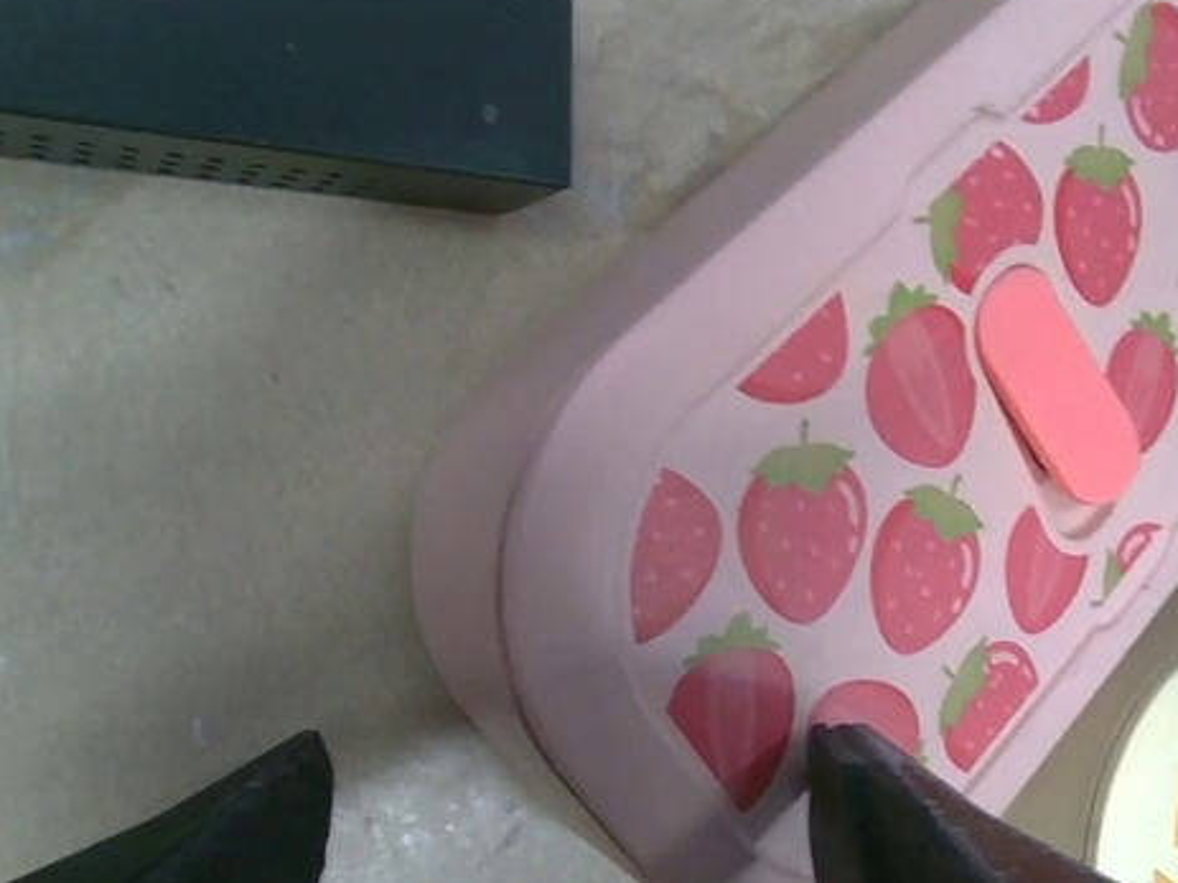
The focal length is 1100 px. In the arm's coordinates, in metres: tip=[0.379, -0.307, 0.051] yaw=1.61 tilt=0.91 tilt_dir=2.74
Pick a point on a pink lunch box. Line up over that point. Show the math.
Pink lunch box: pixel (840, 487)
Going straight down, the gripper lands at: (586, 741)
Error right in the image: about 0.030 m
Error up in the image: about 0.035 m
Image right, in the arm's axes = (cos(yaw), sin(yaw)) = (cos(1.61), sin(1.61)) = (-0.039, 0.999)
Image up, in the arm's axes = (-sin(yaw), cos(yaw)) = (-0.999, -0.039)
Move = error right * image right + error up * image up = 0.030 * (-0.039, 0.999) + 0.035 * (-0.999, -0.039) = (-0.036, 0.029) m
New position = tip + move = (0.379, -0.307) + (-0.036, 0.029) = (0.343, -0.278) m
Length of the move = sqrt((-0.036)^2 + 0.029^2) = 0.046 m
Lined up before the move (within 0.02 m)? 0.046 >= 0.02, so no
